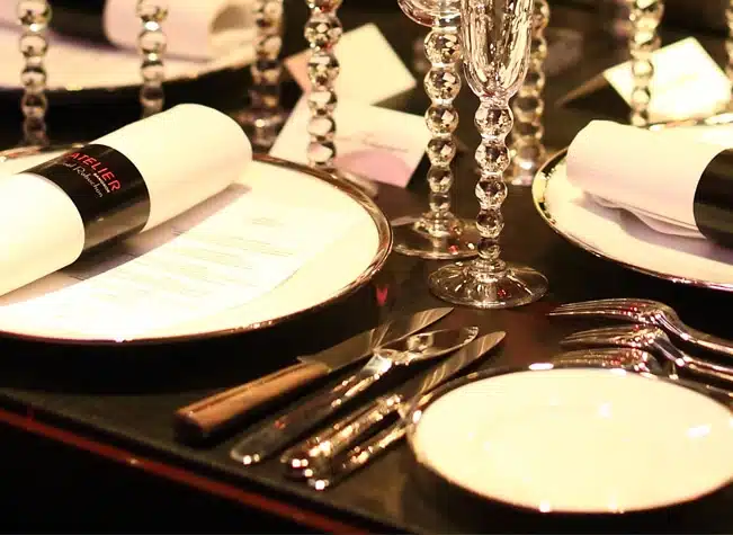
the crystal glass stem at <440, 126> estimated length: 13 cm.
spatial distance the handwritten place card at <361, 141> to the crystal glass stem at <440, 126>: 16 cm.
